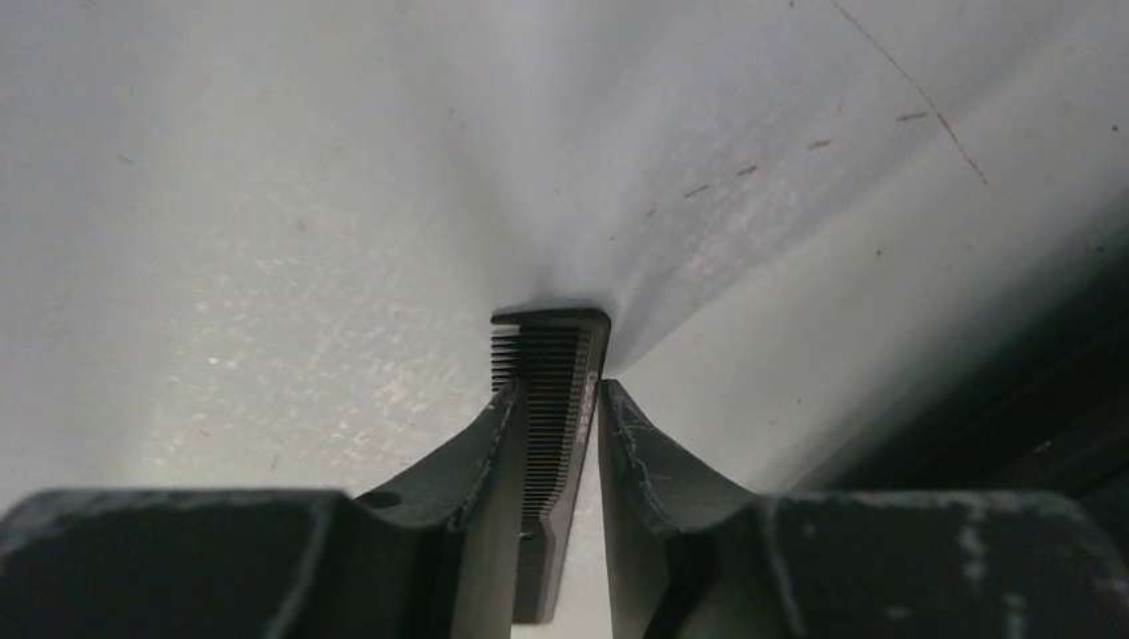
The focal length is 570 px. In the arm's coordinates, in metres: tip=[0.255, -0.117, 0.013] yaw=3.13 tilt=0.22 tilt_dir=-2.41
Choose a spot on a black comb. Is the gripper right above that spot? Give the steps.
Black comb: at (546, 342)
Spot straight below the gripper: (560, 383)
Offset right in the picture ≈ -0.003 m
Offset up in the picture ≈ 0.015 m
Picture right, in the arm's axes = (cos(yaw), sin(yaw)) = (cos(3.13), sin(3.13)) = (-1.000, 0.012)
Picture up, in the arm's axes = (-sin(yaw), cos(yaw)) = (-0.012, -1.000)
Move = offset right × picture right + offset up × picture up = -0.003 × (-1.000, 0.012) + 0.015 × (-0.012, -1.000) = (0.003, -0.015) m
Goal = tip + move = (0.255, -0.117) + (0.003, -0.015) = (0.258, -0.132) m
Length of the move = √(0.003² + (-0.015)²) = 0.015 m
Lined up (within 0.02 m)? 0.015 < 0.02, so yes
